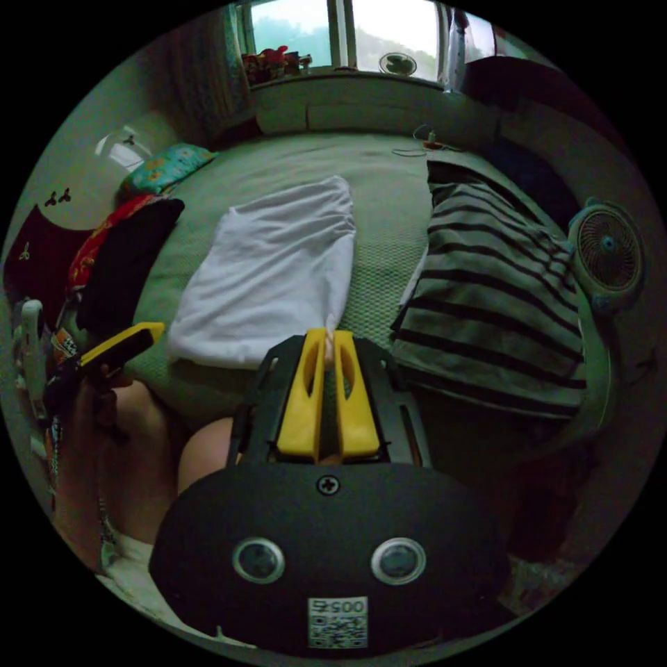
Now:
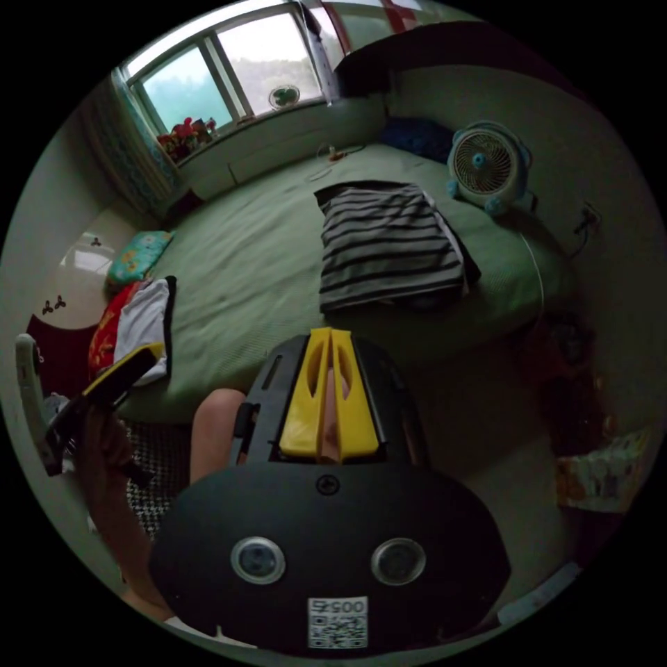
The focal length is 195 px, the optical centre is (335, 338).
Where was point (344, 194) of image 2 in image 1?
[479, 188]
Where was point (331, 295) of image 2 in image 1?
[419, 355]
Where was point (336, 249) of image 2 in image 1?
[464, 271]
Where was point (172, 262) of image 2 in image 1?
[194, 185]
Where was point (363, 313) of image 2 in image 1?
[449, 401]
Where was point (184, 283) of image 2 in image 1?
[190, 215]
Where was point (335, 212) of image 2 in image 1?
[467, 206]
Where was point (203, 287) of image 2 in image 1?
[210, 228]
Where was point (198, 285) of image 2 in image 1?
[205, 224]
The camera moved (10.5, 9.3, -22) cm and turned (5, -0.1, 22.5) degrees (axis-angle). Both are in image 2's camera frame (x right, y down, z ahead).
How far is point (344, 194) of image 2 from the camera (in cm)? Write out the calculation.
In image 1: (479, 188)
Lens distortion: too large to triangulate
Estimated depth ≈ 45.9 cm
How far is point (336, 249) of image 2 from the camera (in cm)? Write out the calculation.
In image 1: (464, 271)
Lens distortion: too large to triangulate
Estimated depth ≈ 41.5 cm
